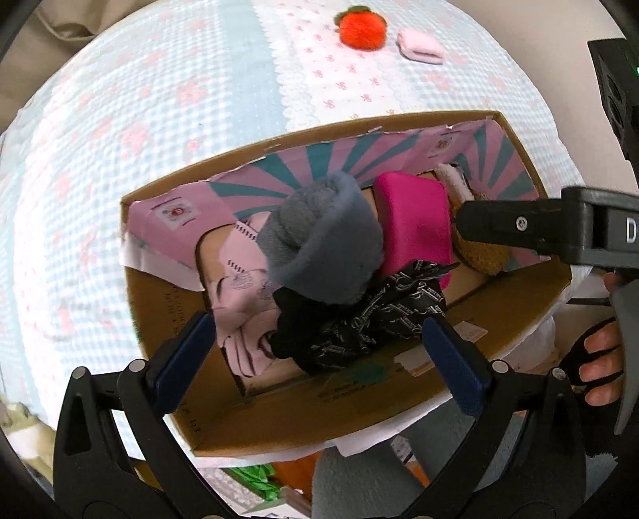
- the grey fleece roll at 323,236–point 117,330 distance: 0.253 metres.
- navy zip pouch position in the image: No navy zip pouch visible.
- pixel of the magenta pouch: 415,215
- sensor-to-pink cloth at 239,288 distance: 0.210 metres.
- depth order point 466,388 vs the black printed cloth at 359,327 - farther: The black printed cloth at 359,327.
